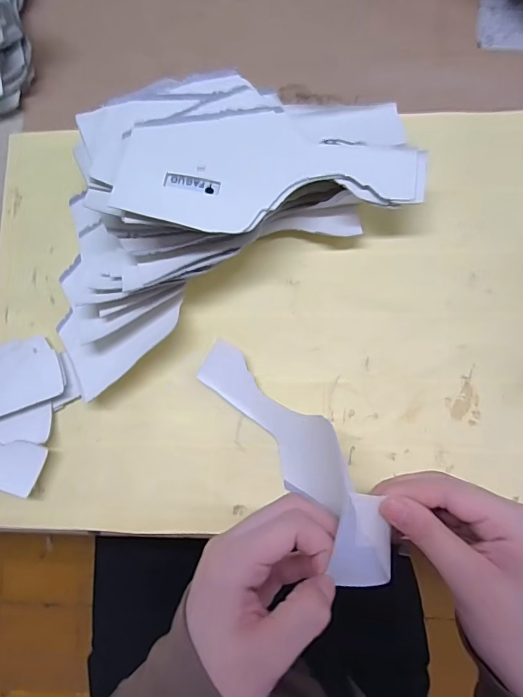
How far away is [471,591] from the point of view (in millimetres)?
225

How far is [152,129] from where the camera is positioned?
0.288 meters

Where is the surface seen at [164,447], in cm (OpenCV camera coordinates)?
(-7.1, 7.3, 32.4)

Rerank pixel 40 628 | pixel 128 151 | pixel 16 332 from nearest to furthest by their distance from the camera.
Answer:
pixel 128 151 → pixel 16 332 → pixel 40 628

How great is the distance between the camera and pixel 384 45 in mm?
354

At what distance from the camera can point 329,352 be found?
1.063 feet

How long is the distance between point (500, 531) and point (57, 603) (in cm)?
110.8

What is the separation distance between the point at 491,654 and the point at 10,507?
0.320 meters

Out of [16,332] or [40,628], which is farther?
[40,628]

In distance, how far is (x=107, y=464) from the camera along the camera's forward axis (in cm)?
32.5

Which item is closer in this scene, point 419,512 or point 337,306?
point 419,512

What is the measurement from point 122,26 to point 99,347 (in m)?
0.266

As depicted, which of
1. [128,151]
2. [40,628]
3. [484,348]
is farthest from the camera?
[40,628]

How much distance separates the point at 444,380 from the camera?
315 millimetres

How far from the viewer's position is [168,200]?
27.6 cm

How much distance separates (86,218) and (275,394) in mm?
197

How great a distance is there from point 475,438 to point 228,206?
23.1 centimetres

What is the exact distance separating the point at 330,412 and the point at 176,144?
0.211 m

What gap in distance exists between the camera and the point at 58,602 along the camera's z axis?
40.01 inches

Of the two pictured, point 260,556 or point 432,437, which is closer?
point 260,556

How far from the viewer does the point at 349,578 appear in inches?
8.85

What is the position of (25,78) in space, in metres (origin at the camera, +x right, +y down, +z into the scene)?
(-0.193, -0.221, 0.360)

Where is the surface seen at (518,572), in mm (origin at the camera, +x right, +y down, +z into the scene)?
(128, 111, 218)
